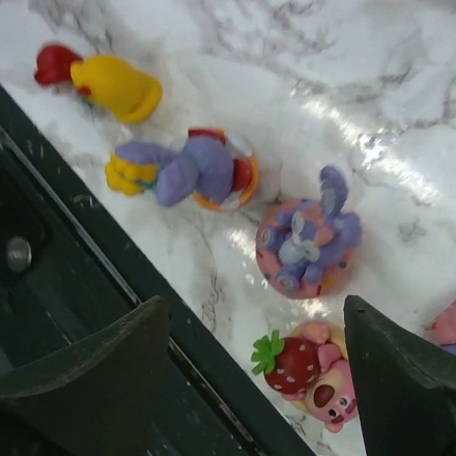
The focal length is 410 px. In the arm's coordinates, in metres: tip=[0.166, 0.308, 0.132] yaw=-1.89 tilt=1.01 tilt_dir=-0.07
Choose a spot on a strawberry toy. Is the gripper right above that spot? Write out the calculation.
Strawberry toy: pixel (311, 378)
Going straight down, the gripper lands at: (324, 298)
Error right in the image ≈ -0.001 m
Error up in the image ≈ -0.041 m
Image right, in the arm's axes = (cos(yaw), sin(yaw)) = (cos(-1.89), sin(-1.89)) = (-0.314, -0.949)
Image up, in the arm's axes = (-sin(yaw), cos(yaw)) = (0.949, -0.314)
Move = error right × image right + error up × image up = -0.001 × (-0.314, -0.949) + (-0.041) × (0.949, -0.314) = (-0.039, 0.014) m
Target = tip + move = (0.166, 0.308) + (-0.039, 0.014) = (0.127, 0.322) m
Length of the move = √((-0.039)² + 0.014²) = 0.041 m
Lined up (within 0.02 m)? 0.041 ≥ 0.02, so no
